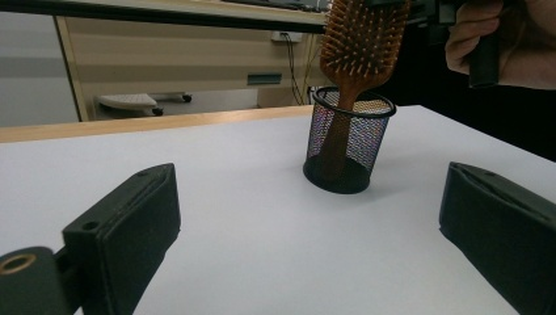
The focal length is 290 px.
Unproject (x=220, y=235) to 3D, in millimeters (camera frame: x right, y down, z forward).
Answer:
(-49, 67, 245)

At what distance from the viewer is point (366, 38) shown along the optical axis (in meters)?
0.292

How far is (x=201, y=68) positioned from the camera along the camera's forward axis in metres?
1.401

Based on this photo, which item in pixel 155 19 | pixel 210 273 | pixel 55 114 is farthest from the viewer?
pixel 55 114

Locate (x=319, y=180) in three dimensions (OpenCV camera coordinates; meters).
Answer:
(0.047, 0.026, 0.326)

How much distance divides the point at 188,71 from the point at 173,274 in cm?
132.7

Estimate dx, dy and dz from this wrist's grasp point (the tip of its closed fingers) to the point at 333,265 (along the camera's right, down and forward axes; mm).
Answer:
(36, 81, 118)

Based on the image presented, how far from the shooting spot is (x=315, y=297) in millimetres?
205

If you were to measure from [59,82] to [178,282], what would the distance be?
1.282 m

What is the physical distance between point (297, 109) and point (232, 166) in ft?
0.967

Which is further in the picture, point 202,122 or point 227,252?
point 202,122

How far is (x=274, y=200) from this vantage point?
297 millimetres

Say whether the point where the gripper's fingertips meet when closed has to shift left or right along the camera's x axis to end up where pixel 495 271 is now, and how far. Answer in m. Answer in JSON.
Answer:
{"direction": "right", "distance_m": 0.047}

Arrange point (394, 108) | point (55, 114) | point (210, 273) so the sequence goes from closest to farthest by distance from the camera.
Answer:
point (210, 273) < point (394, 108) < point (55, 114)

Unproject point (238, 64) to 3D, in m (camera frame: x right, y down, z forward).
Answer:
(-0.210, -0.482, 1.478)

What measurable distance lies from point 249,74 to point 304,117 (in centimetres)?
111.1

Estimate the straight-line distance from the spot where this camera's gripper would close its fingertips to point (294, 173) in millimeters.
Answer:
233

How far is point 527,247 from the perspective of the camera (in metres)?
0.065

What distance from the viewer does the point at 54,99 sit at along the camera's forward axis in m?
1.140

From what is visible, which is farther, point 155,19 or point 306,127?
point 155,19

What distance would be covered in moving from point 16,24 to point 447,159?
137.7 centimetres

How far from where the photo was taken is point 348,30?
0.295 m

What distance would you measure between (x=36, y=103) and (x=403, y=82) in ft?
5.080

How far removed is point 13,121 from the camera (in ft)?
3.619

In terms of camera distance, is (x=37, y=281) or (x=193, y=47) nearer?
(x=37, y=281)

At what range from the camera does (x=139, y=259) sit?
0.071m

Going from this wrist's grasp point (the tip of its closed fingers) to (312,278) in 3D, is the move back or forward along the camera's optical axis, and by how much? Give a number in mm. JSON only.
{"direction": "forward", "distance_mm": 105}
